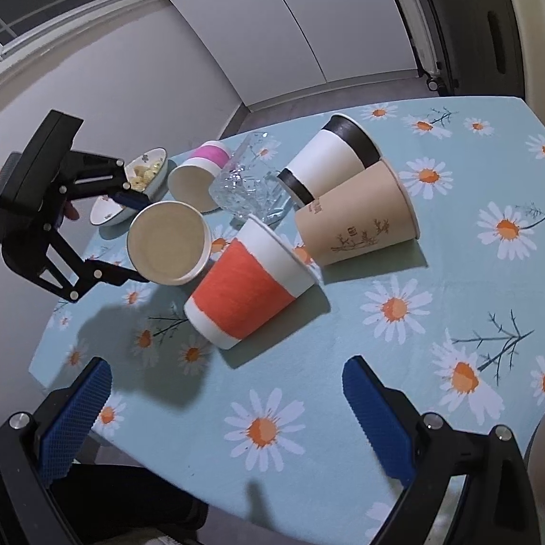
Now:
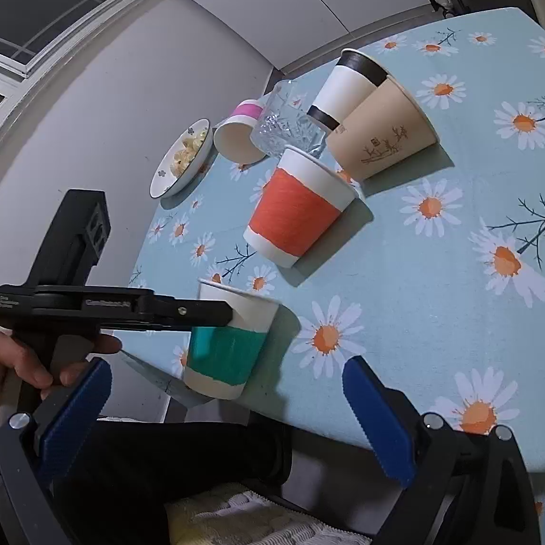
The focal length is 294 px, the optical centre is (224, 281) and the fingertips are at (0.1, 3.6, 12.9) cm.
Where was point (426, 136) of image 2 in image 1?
[408, 233]
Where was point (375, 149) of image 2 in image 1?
[350, 239]
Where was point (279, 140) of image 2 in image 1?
[240, 199]
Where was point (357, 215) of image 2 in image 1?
[312, 303]
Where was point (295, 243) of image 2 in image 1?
[241, 327]
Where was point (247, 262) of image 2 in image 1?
[182, 327]
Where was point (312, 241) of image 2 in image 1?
[259, 324]
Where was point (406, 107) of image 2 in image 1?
[396, 199]
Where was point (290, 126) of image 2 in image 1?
[256, 186]
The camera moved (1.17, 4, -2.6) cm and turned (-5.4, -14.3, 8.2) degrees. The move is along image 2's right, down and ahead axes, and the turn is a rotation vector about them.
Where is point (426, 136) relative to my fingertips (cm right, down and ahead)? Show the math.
Match in image 1: (408, 233)
Lens distortion: too large to triangulate
Estimated depth ≈ 16.5 cm
Right of the camera ≈ 15.5 cm
Down from the camera ≈ -11.1 cm
From the fingertips = (right, down, depth) - fingertips = (15.5, -11.1, 16.5) - (0.1, 3.6, 12.9) = (15.4, -14.7, 3.6) cm
Between the fingers? no
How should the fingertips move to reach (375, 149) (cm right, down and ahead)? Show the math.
Match in image 1: (350, 239)
Lens distortion: too large to triangulate
Estimated depth ≈ 19.3 cm
Right of the camera ≈ 11.9 cm
Down from the camera ≈ -10.4 cm
From the fingertips = (right, down, depth) - fingertips = (11.9, -10.4, 19.3) - (0.1, 3.6, 12.9) = (11.8, -14.0, 6.4) cm
Between the fingers? no
